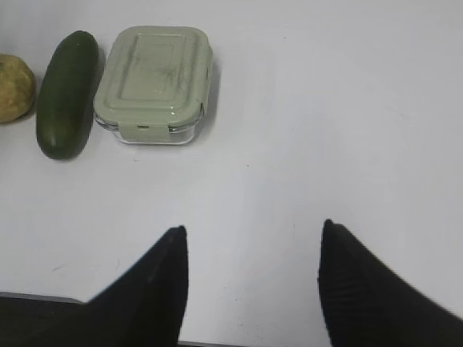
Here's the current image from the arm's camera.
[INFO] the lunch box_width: 4 inches
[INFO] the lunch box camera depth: 15 inches
